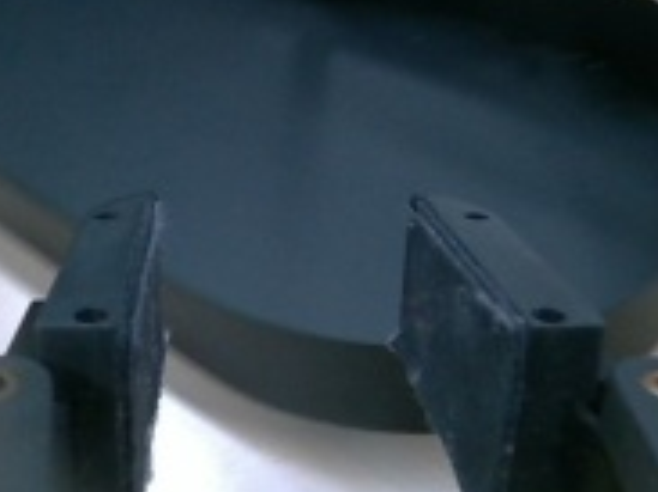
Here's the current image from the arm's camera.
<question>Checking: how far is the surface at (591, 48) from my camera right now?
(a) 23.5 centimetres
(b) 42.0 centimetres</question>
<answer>(a)</answer>
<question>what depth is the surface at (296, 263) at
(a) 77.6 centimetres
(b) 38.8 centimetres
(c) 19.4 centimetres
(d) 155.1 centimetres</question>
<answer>(c)</answer>
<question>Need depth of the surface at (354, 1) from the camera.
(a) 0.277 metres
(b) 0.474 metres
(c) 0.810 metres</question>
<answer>(a)</answer>
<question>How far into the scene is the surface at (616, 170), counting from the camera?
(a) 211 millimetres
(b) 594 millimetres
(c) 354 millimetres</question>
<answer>(a)</answer>
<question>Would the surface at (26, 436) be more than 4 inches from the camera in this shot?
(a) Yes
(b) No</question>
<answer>(b)</answer>
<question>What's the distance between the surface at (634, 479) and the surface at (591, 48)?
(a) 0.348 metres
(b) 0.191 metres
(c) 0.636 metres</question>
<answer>(b)</answer>
